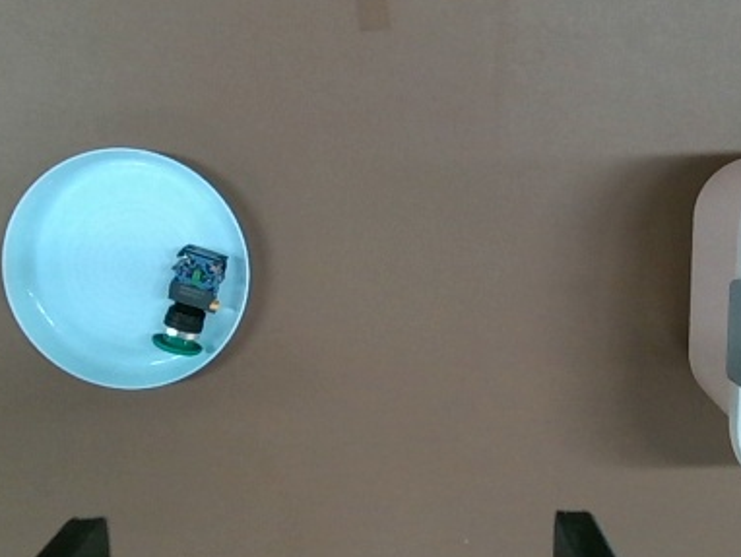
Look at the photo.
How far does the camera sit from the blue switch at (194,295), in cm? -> 55.4 cm
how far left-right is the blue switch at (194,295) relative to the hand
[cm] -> 13.0 cm left
